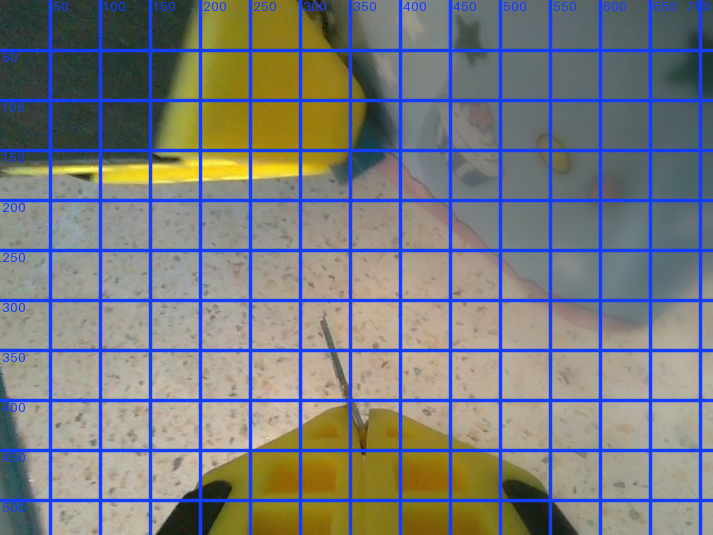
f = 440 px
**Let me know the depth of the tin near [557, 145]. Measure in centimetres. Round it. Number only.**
6

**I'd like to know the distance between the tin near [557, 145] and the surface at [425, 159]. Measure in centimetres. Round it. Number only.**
3

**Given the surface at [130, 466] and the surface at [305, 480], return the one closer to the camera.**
surface at [305, 480]

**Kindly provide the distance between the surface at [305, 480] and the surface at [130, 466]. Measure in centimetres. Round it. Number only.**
13

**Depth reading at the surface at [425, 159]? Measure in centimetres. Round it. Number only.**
9

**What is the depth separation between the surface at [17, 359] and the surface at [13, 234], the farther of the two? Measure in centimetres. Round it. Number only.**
5

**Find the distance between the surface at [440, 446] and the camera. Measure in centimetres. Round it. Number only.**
7

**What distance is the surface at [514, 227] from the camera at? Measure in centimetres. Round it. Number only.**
8

